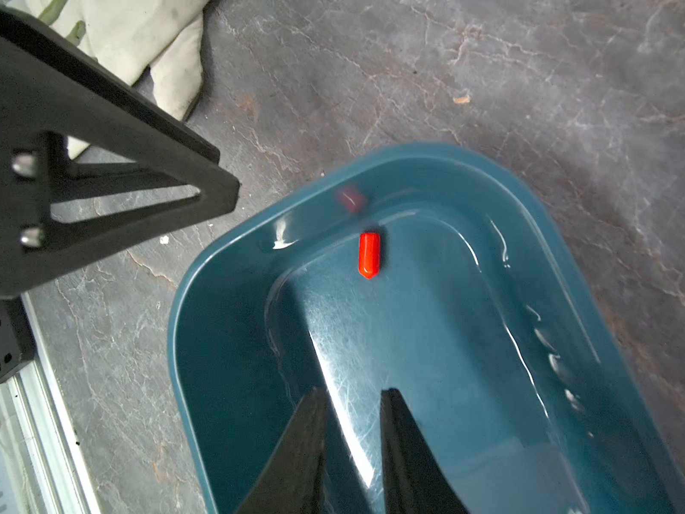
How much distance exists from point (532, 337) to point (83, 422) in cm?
33.2

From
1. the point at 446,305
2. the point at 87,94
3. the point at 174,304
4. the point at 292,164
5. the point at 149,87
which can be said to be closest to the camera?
the point at 87,94

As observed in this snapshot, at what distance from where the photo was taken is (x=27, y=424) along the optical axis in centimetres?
26.3

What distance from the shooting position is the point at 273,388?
0.580ft

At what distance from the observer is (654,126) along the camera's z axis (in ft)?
0.433

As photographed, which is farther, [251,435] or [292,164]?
[292,164]

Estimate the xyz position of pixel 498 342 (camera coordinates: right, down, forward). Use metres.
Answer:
(0.082, 0.041, 0.150)

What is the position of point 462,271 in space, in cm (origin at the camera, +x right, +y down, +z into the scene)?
(6.6, 0.7, 15.5)

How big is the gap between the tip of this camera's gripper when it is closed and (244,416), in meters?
0.084

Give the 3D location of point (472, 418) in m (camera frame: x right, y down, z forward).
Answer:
(0.070, 0.080, 0.154)

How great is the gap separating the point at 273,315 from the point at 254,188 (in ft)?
0.266

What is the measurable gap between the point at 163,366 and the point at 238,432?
0.352 feet

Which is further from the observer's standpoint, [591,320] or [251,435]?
[251,435]

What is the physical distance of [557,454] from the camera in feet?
0.466

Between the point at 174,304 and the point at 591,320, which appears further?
the point at 174,304

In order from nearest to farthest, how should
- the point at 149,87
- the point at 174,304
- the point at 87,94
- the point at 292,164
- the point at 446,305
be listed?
the point at 87,94 → the point at 174,304 → the point at 446,305 → the point at 292,164 → the point at 149,87

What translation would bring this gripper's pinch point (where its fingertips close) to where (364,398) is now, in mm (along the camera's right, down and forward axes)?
(9, 30, 75)

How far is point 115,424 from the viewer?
0.233 m

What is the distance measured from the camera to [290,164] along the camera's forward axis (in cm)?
19.0

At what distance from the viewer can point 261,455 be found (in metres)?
0.154

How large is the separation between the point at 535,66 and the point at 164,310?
0.911 feet

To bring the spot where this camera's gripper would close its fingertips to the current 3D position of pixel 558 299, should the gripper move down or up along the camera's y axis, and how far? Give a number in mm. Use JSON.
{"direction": "up", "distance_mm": 35}

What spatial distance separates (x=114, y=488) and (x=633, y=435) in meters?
0.324

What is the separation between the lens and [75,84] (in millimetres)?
79

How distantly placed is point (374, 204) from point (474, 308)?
75 mm

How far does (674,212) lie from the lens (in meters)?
0.130

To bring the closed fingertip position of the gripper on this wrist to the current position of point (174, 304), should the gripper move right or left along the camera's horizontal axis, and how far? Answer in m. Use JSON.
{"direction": "left", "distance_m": 0.080}
